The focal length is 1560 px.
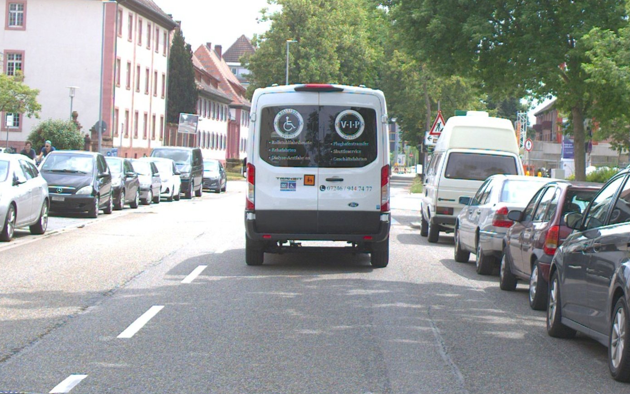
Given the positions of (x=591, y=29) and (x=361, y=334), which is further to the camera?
(x=591, y=29)

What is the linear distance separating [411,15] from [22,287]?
88.3 feet

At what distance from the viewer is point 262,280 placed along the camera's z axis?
63.0ft

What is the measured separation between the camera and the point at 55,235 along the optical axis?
93.3ft

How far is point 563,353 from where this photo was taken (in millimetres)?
13027

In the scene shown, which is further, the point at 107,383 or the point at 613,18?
the point at 613,18

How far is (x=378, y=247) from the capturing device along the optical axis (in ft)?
70.3

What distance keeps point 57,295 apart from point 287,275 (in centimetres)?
391

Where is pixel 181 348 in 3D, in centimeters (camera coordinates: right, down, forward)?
(-105, 119, 1235)

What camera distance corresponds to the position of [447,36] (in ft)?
142

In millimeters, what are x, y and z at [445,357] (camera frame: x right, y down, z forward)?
(1023, 1246, 12181)

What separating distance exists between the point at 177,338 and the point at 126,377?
7.86 ft

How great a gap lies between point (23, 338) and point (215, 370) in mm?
2653

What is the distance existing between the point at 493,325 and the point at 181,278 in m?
5.64

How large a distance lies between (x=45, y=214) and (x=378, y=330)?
50.6 ft

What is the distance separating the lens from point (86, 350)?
12191 mm

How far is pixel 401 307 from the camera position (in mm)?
16122

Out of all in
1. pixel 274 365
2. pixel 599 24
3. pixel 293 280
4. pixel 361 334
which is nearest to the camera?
pixel 274 365

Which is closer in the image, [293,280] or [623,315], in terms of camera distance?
[623,315]

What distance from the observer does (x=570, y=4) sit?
140 ft

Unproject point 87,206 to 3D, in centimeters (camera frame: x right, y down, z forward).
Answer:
(-537, 22, 3696)

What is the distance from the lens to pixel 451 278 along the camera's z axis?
20261mm

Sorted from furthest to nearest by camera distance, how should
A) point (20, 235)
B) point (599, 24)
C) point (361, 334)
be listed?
point (599, 24), point (20, 235), point (361, 334)
